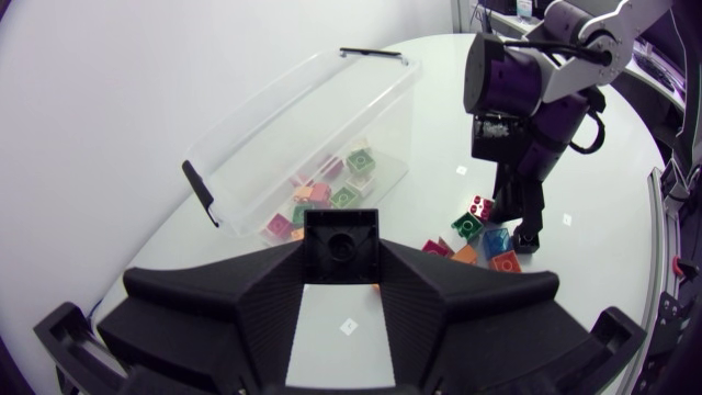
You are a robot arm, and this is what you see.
I'd like the distance from the camera to the black brick near 342,247. Round it.

around 10 centimeters

If I'm looking through this camera, how far away is pixel 388,35? Round it.

around 82 centimeters

Which one is less deep in the scene, pixel 420,204 or pixel 365,178?

pixel 365,178

Which sits in front relative to the camera, pixel 317,193 or pixel 185,136?

pixel 317,193

Need depth of pixel 529,155 from the camera. Round it.

around 19 centimeters

